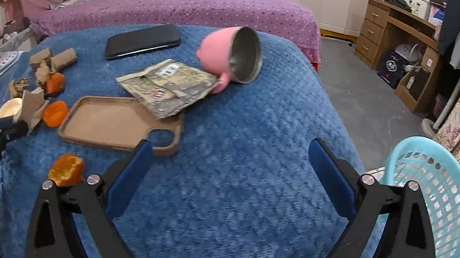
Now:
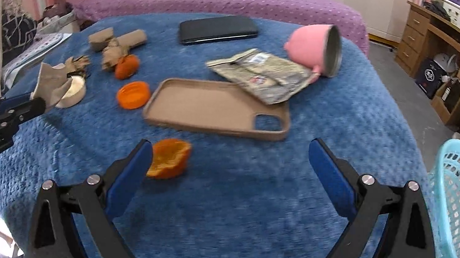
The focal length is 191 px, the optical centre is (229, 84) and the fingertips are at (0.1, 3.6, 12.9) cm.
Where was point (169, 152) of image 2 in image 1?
[66, 166]
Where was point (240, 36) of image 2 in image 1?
[162, 47]
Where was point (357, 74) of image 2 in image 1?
[280, 76]
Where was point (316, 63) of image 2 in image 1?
[223, 70]
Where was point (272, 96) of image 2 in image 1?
[165, 110]
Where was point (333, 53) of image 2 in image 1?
[252, 56]
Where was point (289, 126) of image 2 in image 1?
[177, 140]
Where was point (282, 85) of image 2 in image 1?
[179, 97]
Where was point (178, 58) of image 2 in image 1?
[99, 74]
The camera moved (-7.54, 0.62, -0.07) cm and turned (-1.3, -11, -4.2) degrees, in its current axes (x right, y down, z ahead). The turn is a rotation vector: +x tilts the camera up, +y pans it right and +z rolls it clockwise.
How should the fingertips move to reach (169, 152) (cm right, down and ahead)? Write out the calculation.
Match in image 1: (66, 166)
Lens distortion: too large to triangulate
Depth ≈ 13.4 cm
Right of the camera ≈ -4.6 cm
Down from the camera ≈ 5.2 cm
From the fingertips = (right, down, depth) − fingertips = (-4.6, 5.2, 13.4) − (0.1, 3.6, 12.9) = (-4.7, 1.6, 0.5) cm
Between the fingers? maybe
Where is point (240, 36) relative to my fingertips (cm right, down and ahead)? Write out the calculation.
Match in image 1: (162, 47)
Lens distortion: too large to triangulate
Depth ≈ 34.9 cm
Right of the camera ≈ 2.1 cm
Down from the camera ≈ -8.9 cm
From the fingertips = (right, down, depth) − fingertips = (2.1, -8.9, 34.9) − (0.1, 3.6, 12.9) = (2.0, -12.5, 22.0) cm
Between the fingers? no
